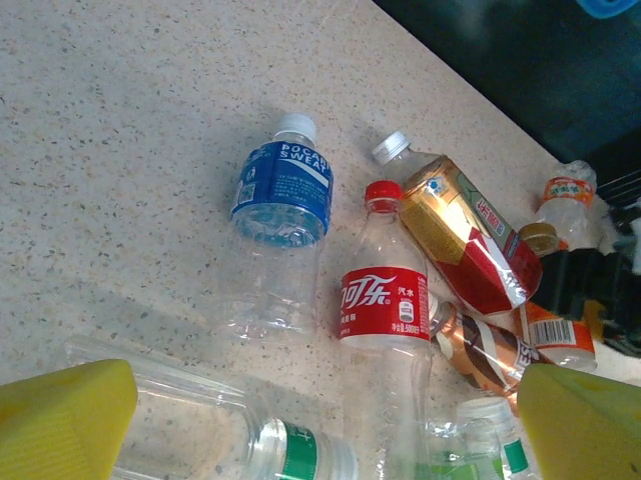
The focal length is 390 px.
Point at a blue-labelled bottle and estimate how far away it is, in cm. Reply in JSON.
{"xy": [265, 297], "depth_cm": 20.3}
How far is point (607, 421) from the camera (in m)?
0.065
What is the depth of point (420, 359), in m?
0.249
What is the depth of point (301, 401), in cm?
25.6
